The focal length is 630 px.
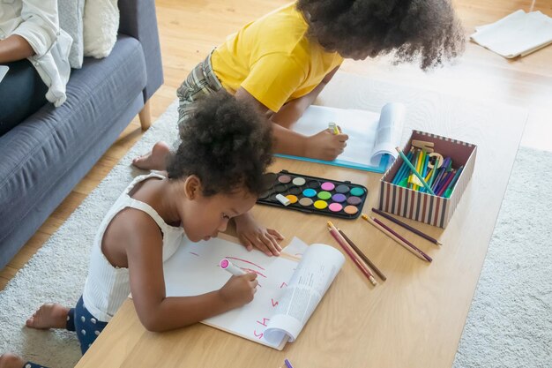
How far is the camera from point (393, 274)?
107 cm

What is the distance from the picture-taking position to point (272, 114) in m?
1.44

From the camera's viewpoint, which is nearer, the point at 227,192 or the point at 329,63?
the point at 227,192

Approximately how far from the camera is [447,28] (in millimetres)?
1409

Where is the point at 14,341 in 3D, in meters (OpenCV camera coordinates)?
(-0.64, 0.39, 1.55)

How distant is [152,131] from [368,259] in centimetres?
137

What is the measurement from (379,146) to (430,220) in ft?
0.73

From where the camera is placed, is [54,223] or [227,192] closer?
[227,192]

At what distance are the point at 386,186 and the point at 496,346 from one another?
26.4 inches

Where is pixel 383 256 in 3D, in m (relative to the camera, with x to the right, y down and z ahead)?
(0.19, 0.13, 1.10)

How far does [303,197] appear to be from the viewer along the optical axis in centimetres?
123

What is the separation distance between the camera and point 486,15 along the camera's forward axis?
3096 millimetres

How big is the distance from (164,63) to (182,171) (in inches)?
69.2

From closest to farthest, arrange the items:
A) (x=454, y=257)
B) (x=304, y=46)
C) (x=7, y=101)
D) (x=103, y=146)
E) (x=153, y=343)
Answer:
(x=153, y=343), (x=454, y=257), (x=304, y=46), (x=7, y=101), (x=103, y=146)

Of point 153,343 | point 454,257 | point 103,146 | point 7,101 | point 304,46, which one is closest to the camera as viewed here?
point 153,343

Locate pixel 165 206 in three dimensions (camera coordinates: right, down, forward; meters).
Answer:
(-0.19, 0.04, 1.11)

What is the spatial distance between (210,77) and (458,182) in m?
0.72

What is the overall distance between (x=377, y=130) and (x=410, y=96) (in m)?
0.22

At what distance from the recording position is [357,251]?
43.6 inches

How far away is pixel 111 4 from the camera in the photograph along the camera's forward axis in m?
1.92

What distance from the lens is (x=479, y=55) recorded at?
2.81 m

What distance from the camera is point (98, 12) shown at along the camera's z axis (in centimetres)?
190

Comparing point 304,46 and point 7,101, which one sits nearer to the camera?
point 304,46
